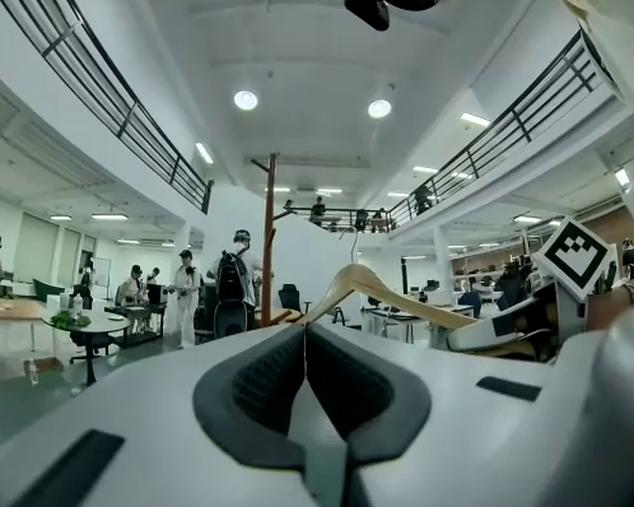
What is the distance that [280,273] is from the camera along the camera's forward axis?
4.904m

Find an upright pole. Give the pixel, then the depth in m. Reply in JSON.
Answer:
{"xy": [269, 242], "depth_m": 0.727}

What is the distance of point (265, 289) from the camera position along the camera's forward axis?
2.293 ft

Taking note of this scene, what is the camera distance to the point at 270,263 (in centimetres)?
72.4

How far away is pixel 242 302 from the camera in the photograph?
6.028 feet

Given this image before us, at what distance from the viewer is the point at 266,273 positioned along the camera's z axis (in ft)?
2.328
